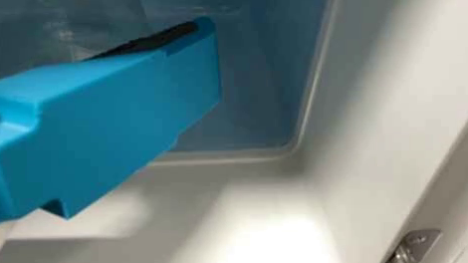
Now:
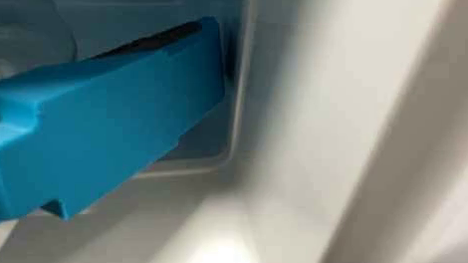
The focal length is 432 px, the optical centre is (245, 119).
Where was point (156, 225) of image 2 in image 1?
[235, 203]
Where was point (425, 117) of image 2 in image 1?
out of view
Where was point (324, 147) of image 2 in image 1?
[411, 127]
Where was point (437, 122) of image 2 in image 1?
out of view
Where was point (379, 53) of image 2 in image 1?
out of view
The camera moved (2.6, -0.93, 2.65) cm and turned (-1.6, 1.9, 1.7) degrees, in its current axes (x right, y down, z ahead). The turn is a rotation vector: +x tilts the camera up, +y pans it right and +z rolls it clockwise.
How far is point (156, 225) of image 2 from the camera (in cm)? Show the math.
Same point in image 1: (235, 203)
Lens distortion: small
With the camera's turn undone = (235, 203) rotated by (1.6, -1.9, -1.7) degrees = (223, 191)
Parallax in x = 223 − 156 = 67 px
Pixels from centre = 223 − 245 = -22 px
Depth = (focal length × move right − pixels from centre × move ahead) / parallax = (432 × 2.6 − (-22) × 2.65) / 67 = (1123.2 − (-58.3)) / 67 = 1181.5 / 67 = 17.6 cm
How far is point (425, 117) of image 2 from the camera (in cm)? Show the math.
Same point in image 1: out of view, so can't triangulate
Estimated depth ≈ 7.8 cm
